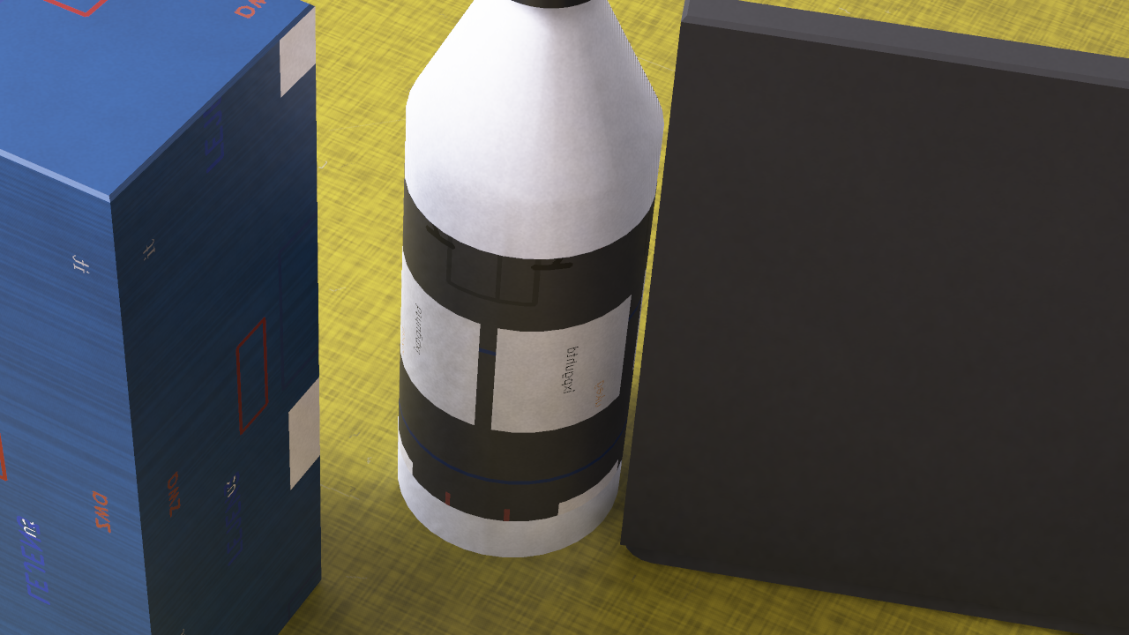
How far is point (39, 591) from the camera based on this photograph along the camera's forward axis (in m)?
0.540

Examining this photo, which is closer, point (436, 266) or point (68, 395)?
point (68, 395)

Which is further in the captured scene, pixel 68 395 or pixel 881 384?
pixel 881 384

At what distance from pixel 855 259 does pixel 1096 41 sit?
0.334m

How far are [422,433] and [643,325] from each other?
0.108m

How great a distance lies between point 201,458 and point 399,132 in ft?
0.817

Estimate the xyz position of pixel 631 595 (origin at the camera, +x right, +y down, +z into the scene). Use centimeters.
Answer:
(1.8, 7.4, 61.8)

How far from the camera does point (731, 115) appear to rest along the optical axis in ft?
1.553

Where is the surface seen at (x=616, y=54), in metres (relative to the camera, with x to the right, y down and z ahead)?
(0.012, -0.060, 0.534)

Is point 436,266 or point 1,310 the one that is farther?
point 436,266

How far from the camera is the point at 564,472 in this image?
60.4 cm

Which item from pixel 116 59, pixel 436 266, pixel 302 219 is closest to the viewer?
pixel 116 59

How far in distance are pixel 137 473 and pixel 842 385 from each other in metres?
0.165

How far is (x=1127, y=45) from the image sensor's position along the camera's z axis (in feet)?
2.640

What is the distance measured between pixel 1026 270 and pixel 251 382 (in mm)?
173

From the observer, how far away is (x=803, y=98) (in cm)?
46.6

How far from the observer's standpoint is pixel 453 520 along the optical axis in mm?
619

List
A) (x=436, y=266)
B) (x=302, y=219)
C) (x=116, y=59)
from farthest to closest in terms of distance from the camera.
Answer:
(x=436, y=266) > (x=302, y=219) > (x=116, y=59)

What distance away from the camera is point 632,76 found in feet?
1.775

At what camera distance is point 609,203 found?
0.542 metres

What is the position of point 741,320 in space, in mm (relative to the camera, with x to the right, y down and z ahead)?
(40, 1, 529)

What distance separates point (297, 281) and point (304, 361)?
1.10 inches

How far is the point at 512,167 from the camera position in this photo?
53.2cm
